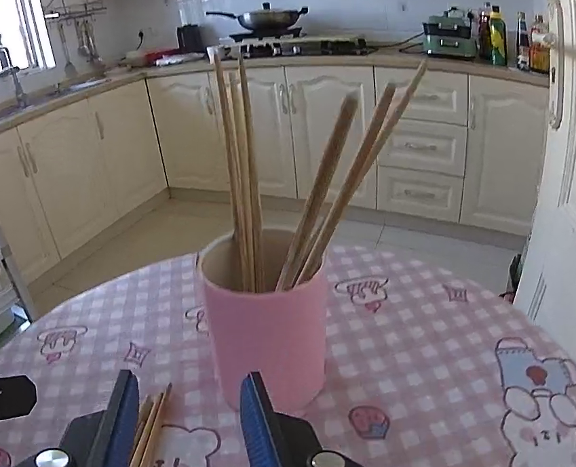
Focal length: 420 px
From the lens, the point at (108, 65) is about 244.3 centimetres away.
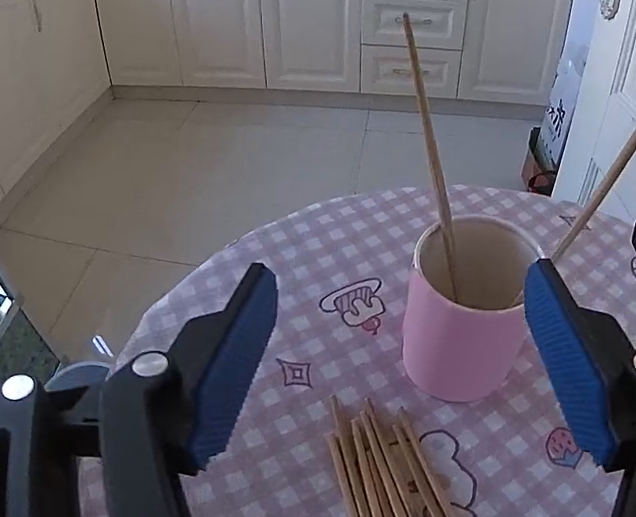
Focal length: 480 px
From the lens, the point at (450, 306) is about 24.8 centimetres away.
